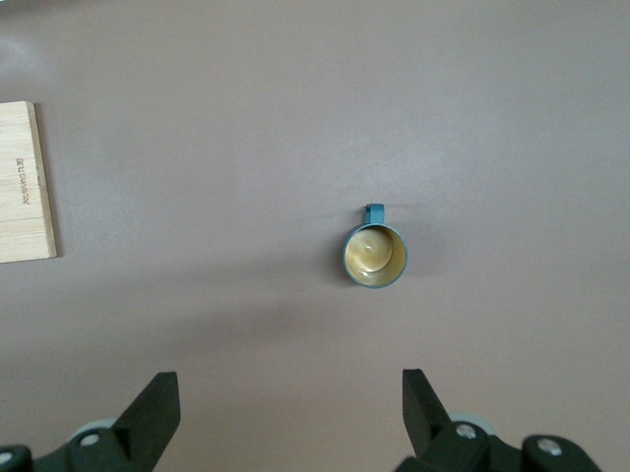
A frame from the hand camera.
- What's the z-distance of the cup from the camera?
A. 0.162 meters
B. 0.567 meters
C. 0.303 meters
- B.
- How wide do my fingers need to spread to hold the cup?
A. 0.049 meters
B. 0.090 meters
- B.
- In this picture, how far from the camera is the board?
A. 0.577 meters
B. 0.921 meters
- A.
